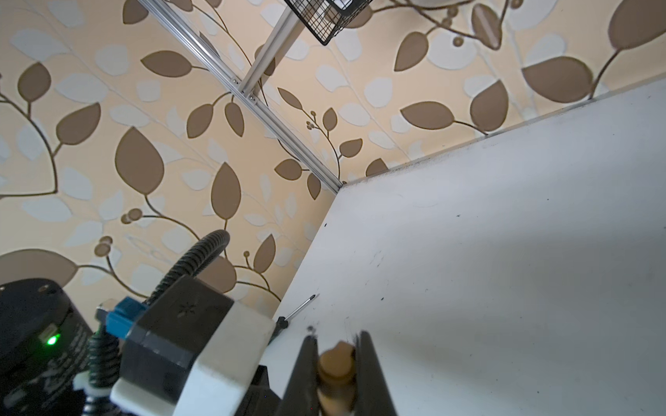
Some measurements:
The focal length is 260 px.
Would the spot at pixel 467,62 be more than 20 cm from the camera in this shot?
yes
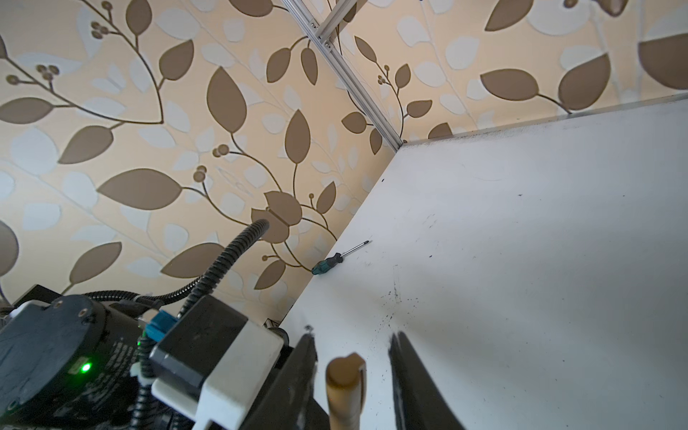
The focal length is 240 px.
Would the spot at pixel 82,297 be more than 32 cm from the camera in this shot?
no
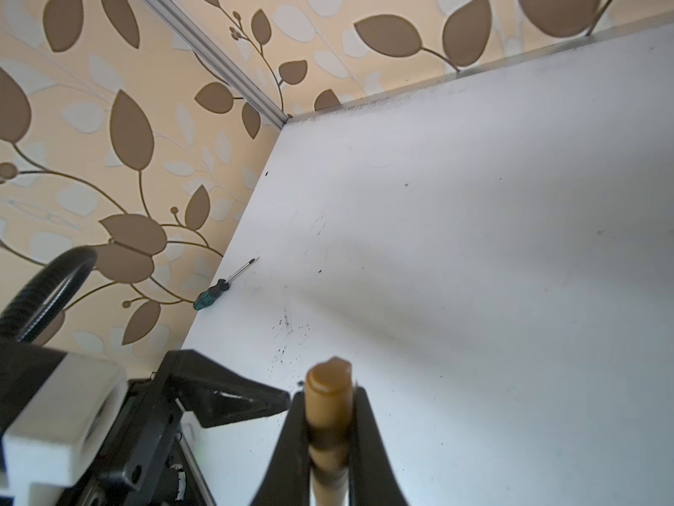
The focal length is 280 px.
Would the spot at pixel 341,122 be more than 35 cm from the camera in this shot?
yes
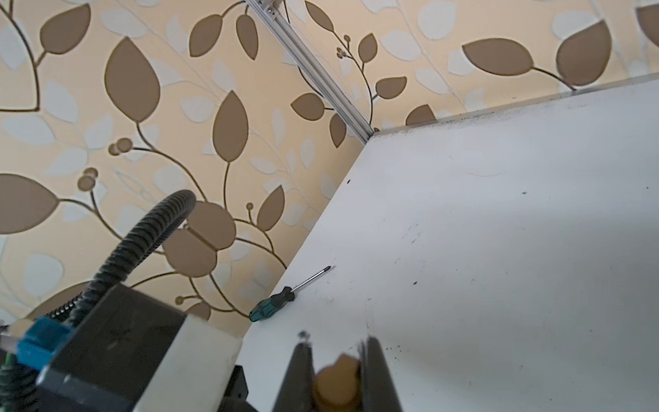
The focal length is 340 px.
Would the spot at pixel 213,257 be more than 40 cm from the camera in this shot?
yes
